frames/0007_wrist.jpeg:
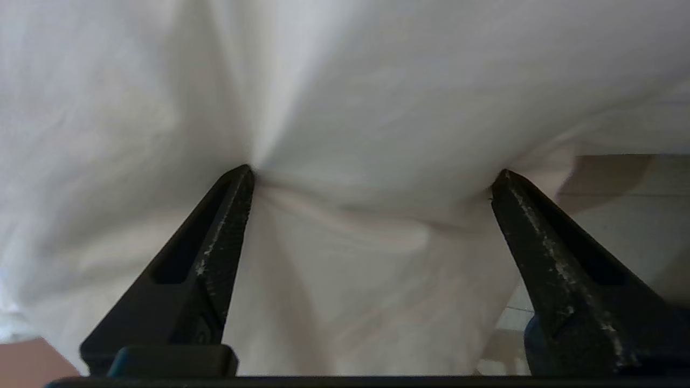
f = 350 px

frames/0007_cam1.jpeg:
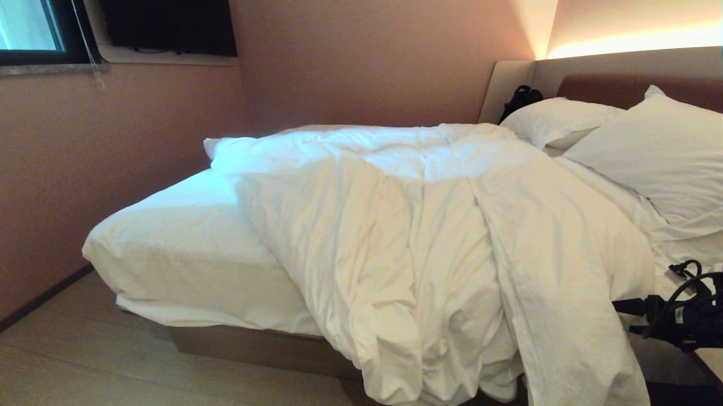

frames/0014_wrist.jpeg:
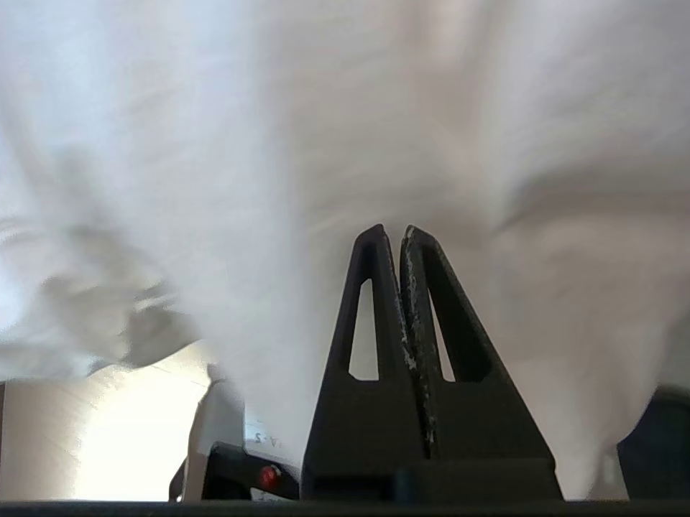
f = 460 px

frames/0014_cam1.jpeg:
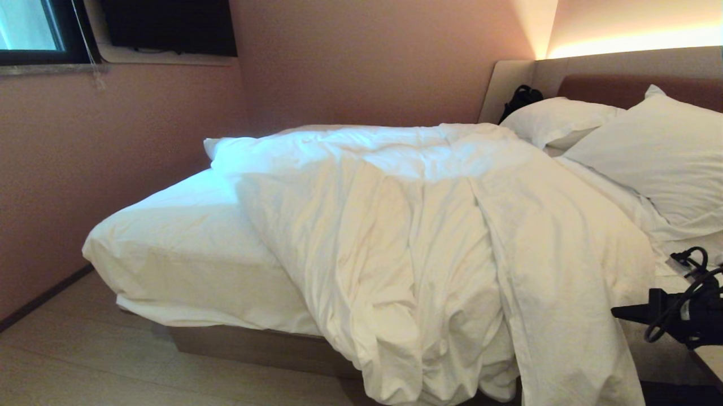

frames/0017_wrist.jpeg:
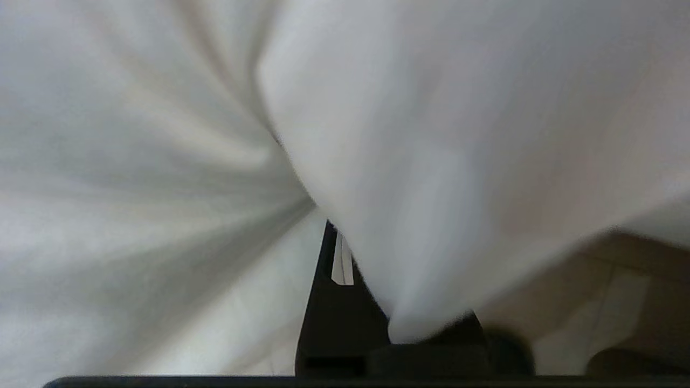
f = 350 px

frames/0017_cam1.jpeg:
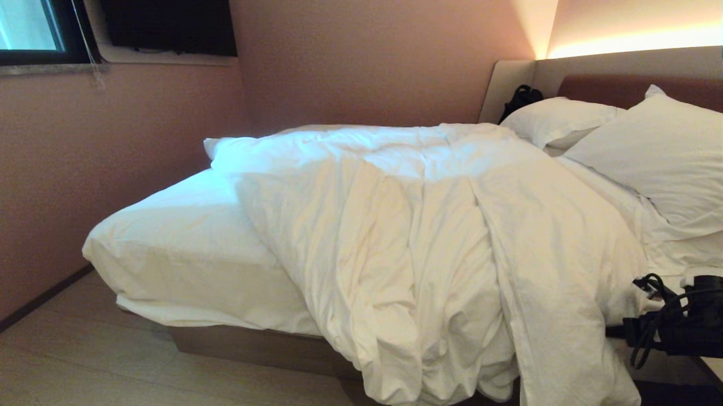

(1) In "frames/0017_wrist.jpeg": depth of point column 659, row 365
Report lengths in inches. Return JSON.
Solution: {"result_in": 20.8}
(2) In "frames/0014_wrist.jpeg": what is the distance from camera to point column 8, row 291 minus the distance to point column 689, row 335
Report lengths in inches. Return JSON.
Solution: {"result_in": -7.3}
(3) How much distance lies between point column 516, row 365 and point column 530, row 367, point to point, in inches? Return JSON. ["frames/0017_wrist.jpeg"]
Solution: {"result_in": 1.0}
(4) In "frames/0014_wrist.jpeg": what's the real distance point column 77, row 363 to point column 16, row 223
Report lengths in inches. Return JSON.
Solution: {"result_in": 5.0}
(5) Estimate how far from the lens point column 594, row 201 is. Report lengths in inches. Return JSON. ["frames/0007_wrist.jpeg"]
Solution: {"result_in": 21.2}
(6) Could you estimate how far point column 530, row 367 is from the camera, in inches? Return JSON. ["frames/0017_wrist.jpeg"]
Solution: {"result_in": 22.3}
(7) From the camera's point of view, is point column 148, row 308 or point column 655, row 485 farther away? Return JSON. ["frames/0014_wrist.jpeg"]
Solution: {"result": "point column 655, row 485"}
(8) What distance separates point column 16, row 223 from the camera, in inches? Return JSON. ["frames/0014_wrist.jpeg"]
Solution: {"result_in": 14.1}
